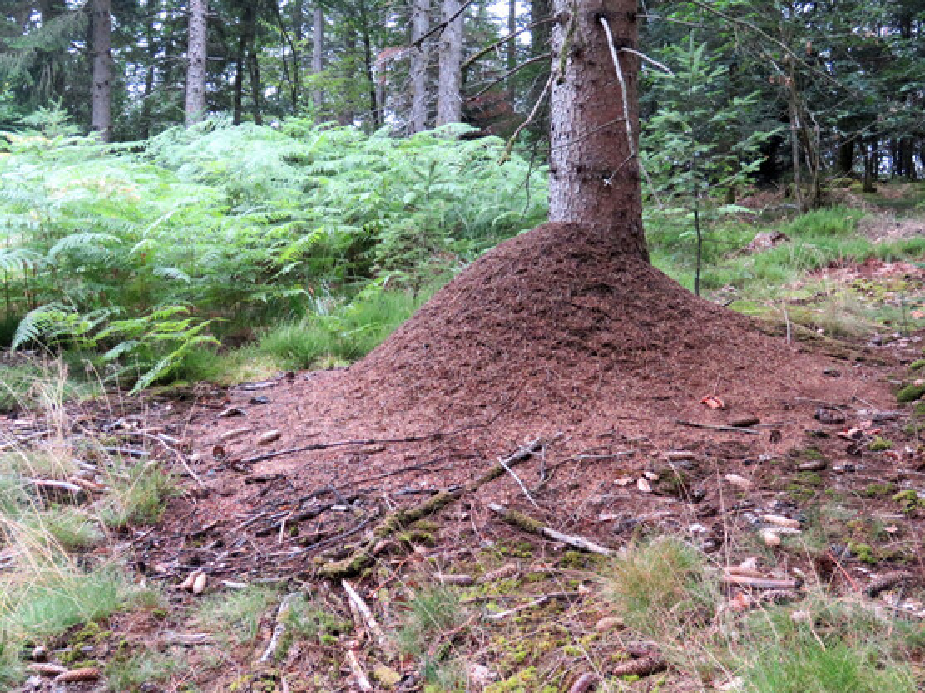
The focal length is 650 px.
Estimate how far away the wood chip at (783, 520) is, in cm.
207.8
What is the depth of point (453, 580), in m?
1.919
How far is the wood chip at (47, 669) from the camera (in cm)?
168.8
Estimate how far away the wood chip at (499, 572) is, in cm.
194.3
